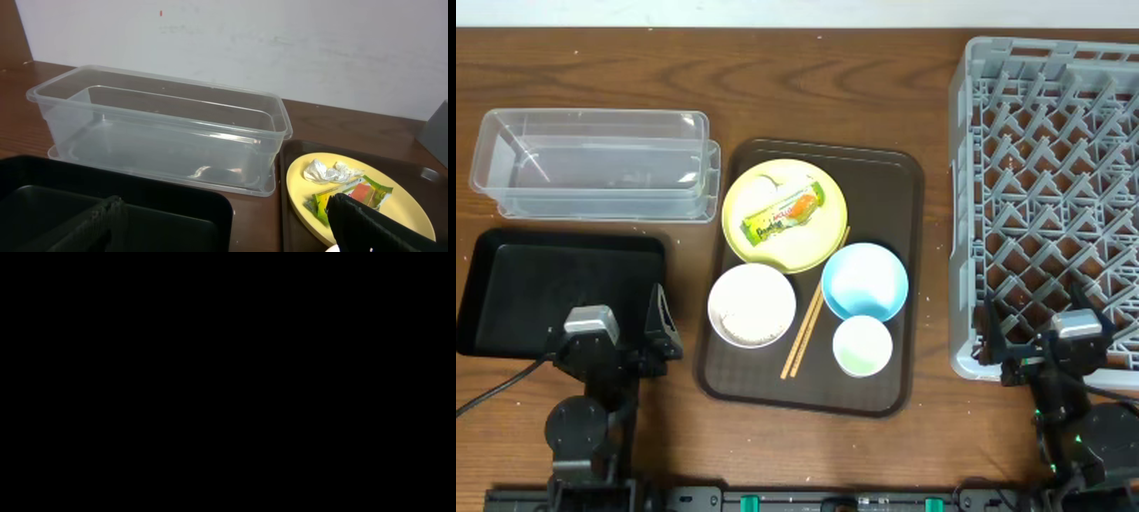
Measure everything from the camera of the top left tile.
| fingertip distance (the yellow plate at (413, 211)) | 13.4 in |
